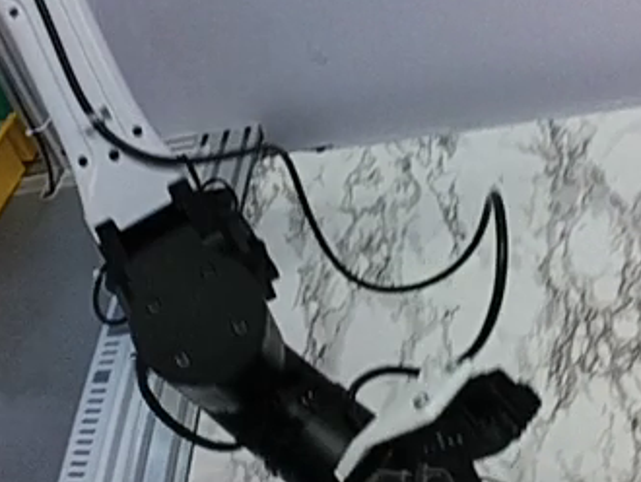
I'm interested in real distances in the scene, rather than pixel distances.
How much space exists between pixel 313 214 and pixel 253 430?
1.297ft

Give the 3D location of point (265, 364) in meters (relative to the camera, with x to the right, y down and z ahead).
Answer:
(-0.024, 0.052, 0.278)

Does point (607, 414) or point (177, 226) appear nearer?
point (177, 226)

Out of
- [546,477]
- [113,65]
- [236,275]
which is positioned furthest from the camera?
[546,477]

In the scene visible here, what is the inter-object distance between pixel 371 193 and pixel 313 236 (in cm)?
7.9

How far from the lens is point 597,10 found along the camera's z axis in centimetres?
68.1

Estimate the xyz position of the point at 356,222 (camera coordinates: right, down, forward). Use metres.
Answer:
(0.037, -0.019, 0.681)

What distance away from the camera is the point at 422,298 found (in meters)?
0.593

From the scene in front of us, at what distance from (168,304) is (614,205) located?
0.477m

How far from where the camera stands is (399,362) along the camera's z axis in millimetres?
553

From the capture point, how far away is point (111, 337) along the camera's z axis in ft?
2.156

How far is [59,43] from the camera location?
13.14 inches

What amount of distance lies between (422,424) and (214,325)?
0.093 m

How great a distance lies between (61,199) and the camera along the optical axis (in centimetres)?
85.1

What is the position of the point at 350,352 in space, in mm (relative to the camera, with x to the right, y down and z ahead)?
(25, 96, 572)

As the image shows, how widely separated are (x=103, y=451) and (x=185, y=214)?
1.029 ft

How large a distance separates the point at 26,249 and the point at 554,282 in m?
0.618

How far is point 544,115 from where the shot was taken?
790 mm

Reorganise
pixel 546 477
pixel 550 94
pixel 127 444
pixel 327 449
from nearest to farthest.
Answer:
pixel 327 449 < pixel 546 477 < pixel 127 444 < pixel 550 94

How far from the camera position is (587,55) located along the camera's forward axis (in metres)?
0.724

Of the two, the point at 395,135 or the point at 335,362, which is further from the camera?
the point at 395,135

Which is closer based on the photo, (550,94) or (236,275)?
(236,275)

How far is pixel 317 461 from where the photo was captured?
31.4 cm
